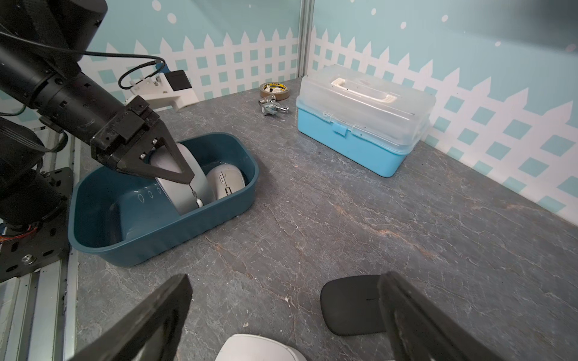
If the camera pans right, will the grey mouse seen at [182, 188] drift toward the middle of the frame?
no

Going by the picture, should the grey mouse seen at [182, 188] be shifted right or left to make it more off-centre?
left

